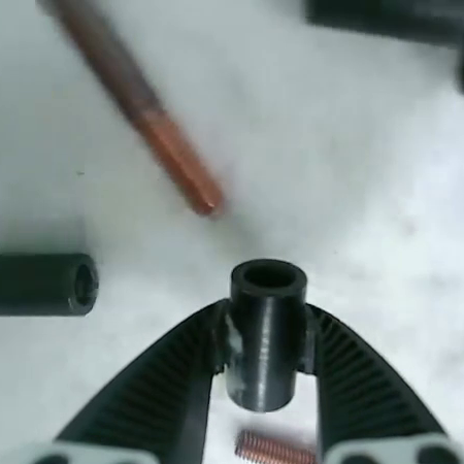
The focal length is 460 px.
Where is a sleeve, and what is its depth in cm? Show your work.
Location: (267, 345)
Edges: (263, 259), (263, 412)
Size in the image = 412 − 259 = 153 px
Physical size ≈ 3.8 cm
Distance from the camera = focal length × physical size / size in the image = 460 × 3.8 / 153 = 11.4 cm
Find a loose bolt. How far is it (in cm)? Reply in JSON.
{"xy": [132, 98], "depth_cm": 10.4}
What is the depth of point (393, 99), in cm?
11.0
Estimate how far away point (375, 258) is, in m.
0.13
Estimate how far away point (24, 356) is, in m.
0.15
